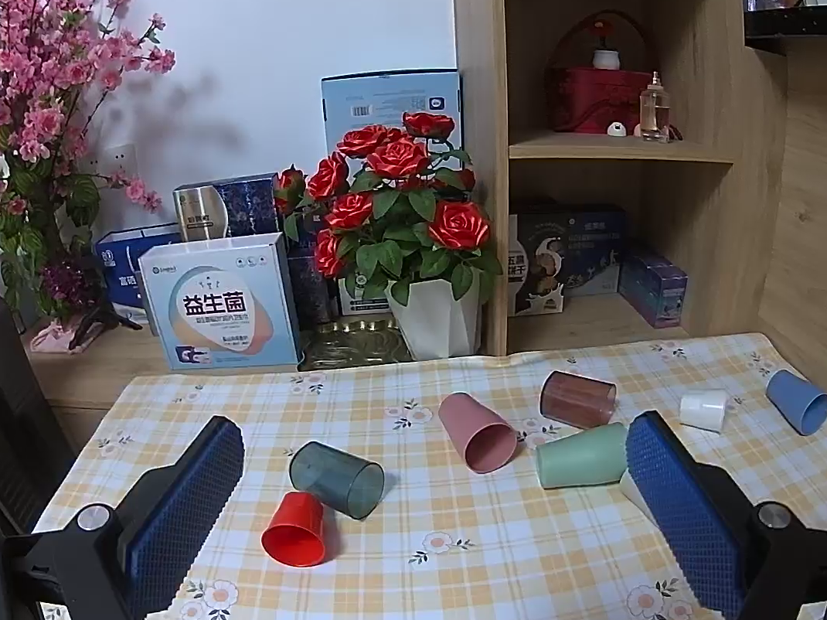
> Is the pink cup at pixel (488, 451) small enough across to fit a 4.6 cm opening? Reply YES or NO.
NO
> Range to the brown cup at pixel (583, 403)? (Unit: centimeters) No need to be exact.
Roughly 60 cm from the viewpoint.
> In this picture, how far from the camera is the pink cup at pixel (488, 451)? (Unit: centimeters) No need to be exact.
About 59 cm.
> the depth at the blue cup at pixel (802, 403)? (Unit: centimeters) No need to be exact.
Its depth is about 52 cm.
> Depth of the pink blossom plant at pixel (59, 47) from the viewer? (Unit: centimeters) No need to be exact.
It's 65 cm away.
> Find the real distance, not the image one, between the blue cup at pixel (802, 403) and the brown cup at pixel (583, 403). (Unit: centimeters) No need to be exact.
approx 35 cm
